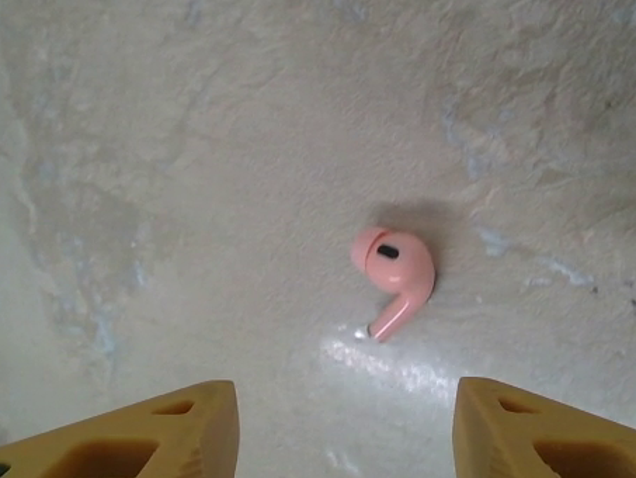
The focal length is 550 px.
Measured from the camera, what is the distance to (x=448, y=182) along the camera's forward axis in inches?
5.17

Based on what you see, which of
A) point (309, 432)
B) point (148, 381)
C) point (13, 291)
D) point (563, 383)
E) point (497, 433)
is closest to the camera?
point (497, 433)

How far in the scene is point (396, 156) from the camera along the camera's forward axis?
137 millimetres

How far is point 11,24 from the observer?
0.718 feet

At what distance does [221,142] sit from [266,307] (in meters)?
0.053

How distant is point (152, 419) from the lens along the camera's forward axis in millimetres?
78

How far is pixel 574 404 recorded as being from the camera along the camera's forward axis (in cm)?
12.8

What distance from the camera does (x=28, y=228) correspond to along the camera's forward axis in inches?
9.88

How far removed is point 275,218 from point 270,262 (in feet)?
0.048

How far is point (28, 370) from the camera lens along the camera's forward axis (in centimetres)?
28.6

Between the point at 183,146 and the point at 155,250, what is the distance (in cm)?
4.3

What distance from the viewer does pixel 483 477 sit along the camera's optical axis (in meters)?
0.078

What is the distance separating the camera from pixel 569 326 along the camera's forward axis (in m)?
0.124

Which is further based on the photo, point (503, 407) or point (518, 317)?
point (518, 317)

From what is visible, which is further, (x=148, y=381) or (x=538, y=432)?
(x=148, y=381)

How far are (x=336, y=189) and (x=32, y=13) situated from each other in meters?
0.147

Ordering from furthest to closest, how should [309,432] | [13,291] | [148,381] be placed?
1. [13,291]
2. [148,381]
3. [309,432]

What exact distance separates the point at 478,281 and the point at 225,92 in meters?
0.091

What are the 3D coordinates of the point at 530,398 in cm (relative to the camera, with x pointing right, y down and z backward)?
(3.2, 2.4, -8.3)

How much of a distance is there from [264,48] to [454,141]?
0.199 ft

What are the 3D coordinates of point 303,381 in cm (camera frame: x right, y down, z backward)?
(-0.4, 4.5, -17.7)

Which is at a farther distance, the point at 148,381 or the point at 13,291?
the point at 13,291

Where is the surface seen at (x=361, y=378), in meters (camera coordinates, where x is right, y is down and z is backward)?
(0.013, 0.040, -0.163)
